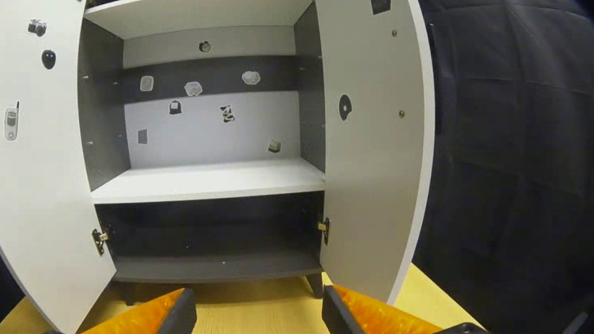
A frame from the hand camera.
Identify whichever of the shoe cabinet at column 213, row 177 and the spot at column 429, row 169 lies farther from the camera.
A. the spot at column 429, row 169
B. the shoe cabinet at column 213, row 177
B
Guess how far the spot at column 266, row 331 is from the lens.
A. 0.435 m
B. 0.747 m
A
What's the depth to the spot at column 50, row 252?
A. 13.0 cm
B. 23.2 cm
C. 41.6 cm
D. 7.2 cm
B
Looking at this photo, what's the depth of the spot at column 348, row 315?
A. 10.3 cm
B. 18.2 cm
A
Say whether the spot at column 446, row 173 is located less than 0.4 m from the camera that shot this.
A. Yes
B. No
B
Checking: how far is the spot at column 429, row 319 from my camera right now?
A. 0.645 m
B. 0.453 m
B
